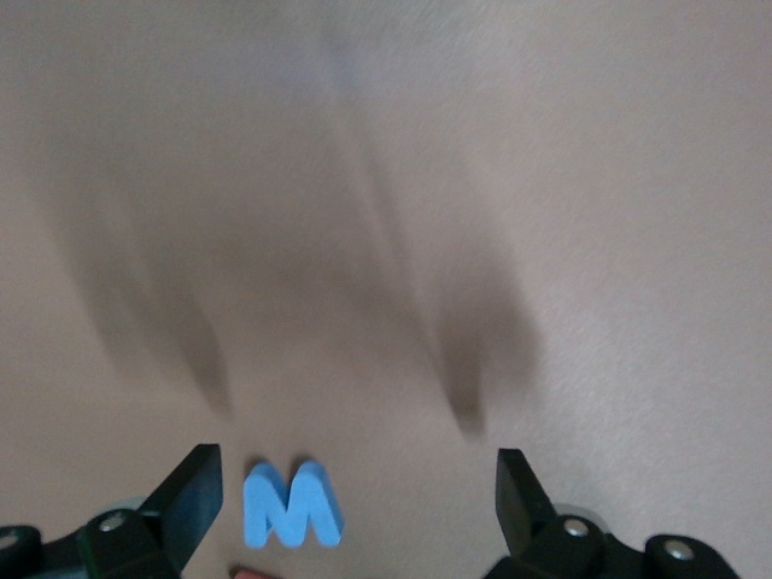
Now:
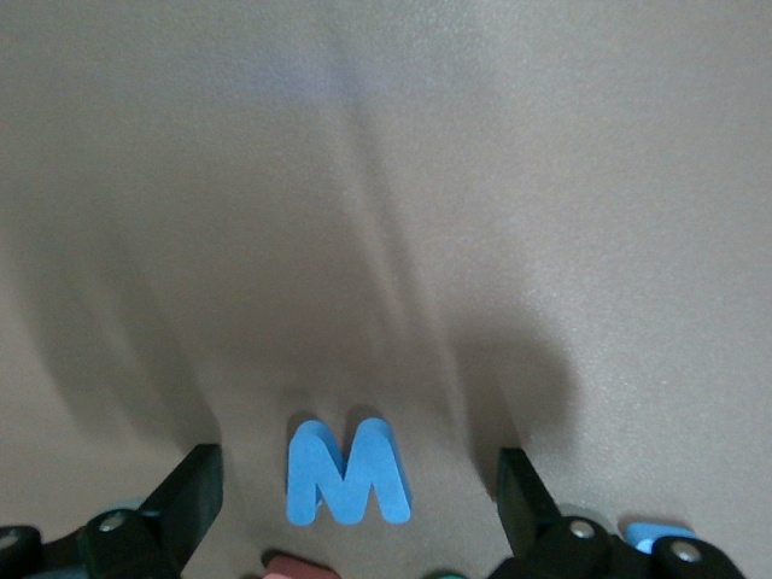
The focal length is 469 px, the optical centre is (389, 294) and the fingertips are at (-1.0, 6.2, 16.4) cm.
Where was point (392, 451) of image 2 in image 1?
[323, 488]
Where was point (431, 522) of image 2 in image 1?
[359, 543]
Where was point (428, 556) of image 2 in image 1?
[360, 570]
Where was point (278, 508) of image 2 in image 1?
[238, 532]
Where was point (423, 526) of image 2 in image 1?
[353, 547]
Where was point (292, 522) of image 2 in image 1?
[248, 546]
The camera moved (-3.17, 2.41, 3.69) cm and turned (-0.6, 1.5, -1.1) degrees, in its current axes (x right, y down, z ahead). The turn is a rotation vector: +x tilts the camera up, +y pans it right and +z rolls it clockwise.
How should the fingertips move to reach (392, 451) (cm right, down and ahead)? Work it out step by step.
Match in image 1: (323, 488)
Lens distortion: small
With the camera's turn undone = (323, 488) rotated by (0.6, -1.5, 1.1) degrees = (307, 482)
Shift in x = 307 - 392 = -85 px
Pixels from centre = 307 - 389 = -82 px
Depth = (focal length · move right - pixels from centre · move ahead) / shift = (469 · (-3.17) - (-82) · 3.69) / (-85) = (-1486.73 - (-302.58)) / (-85) = -1184.15 / (-85) = 13.9 cm
Right of the camera = (x - centre x) · depth / focal length = (392 - 389) · 13.9 / 469 = 0.1 cm
Down from the camera = (y - centre y) · depth / focal length = (451 - 294) · 13.9 / 469 = 4.7 cm
From the fingertips = (right, down, depth) - fingertips = (0.1, 4.7, 13.9) - (-1.0, 6.2, 16.4) = (1.1, -1.5, -2.5) cm
If I closed now, would that point be between the fingertips? maybe
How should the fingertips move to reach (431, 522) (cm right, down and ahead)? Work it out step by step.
Match in image 1: (359, 543)
Lens distortion: small
With the camera's turn undone = (359, 543) rotated by (0.6, -1.5, 1.1) degrees = (342, 537)
Shift in x = 342 - 431 = -89 px
Pixels from centre = 342 - 389 = -47 px
Depth = (focal length · move right - pixels from centre · move ahead) / shift = (469 · (-3.17) - (-47) · 3.69) / (-89) = (-1486.73 - (-173.43)) / (-89) = -1313.3 / (-89) = 14.8 cm
Right of the camera = (x - centre x) · depth / focal length = (431 - 389) · 14.8 / 469 = 1.3 cm
Down from the camera = (y - centre y) · depth / focal length = (522 - 294) · 14.8 / 469 = 7.2 cm
From the fingertips = (right, down, depth) - fingertips = (1.3, 7.2, 14.8) - (-1.0, 6.2, 16.4) = (2.3, 1.0, -1.6) cm
If I closed now, would that point be between the fingertips? maybe
